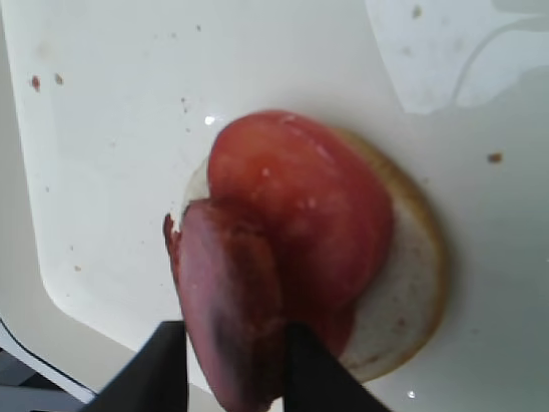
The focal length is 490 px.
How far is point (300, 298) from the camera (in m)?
0.14
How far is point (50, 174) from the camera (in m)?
0.22
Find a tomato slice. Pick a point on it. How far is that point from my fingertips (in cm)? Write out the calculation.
Where the fingertips would meet: pixel (235, 360), depth ≈ 11.9 cm
Tomato slice: pixel (279, 162), depth ≈ 12.5 cm
Forward = object depth - fingertip depth = 12.5 - 11.9 = 0.6 cm
Right of the fingertips ≈ 1.1 cm
Down from the fingertips ≈ -4.9 cm
Total distance = √(forward² + right² + down²) = √(0.6² + 1.1² + (-4.9)²) = 5.1 cm
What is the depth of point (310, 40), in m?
0.14
